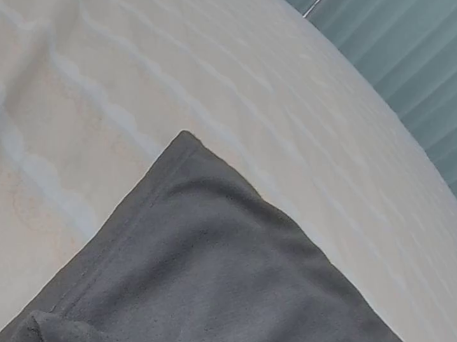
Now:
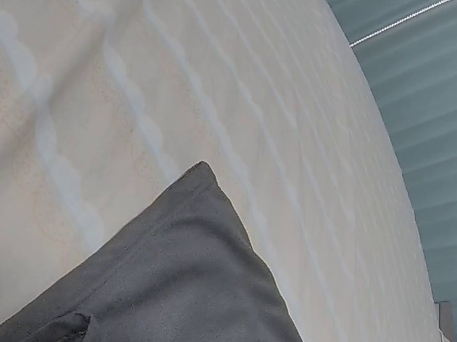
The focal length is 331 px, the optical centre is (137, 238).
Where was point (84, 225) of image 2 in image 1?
[72, 212]
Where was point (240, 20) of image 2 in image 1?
[183, 11]
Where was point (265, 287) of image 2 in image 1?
[295, 239]
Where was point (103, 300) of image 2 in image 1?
[113, 281]
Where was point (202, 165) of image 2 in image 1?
[184, 133]
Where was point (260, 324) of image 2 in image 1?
[303, 278]
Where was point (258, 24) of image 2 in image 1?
[202, 11]
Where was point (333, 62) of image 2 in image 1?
[290, 30]
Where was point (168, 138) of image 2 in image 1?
[141, 118]
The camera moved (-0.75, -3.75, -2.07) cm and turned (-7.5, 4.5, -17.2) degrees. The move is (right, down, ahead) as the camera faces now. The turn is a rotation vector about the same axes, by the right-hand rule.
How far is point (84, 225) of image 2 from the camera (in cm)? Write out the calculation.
Match in image 1: (72, 212)
Lens distortion: small
With the camera's turn undone = (72, 212) rotated by (7.5, -4.5, 17.2) degrees = (61, 144)
Parallax in y = 144 − 225 = -81 px
Pixels from centre = 144 − 238 = -94 px
Depth = (focal length × move down − pixels from centre × move ahead) / parallax = (331 × (-3.75) − (-94) × (-2.07)) / (-81) = (-1241.25 − 194.58) / (-81) = -1435.83 / (-81) = 17.7 cm
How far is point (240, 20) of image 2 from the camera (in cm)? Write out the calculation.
Match in image 1: (183, 11)
Lens distortion: too large to triangulate
Depth ≈ 35.9 cm
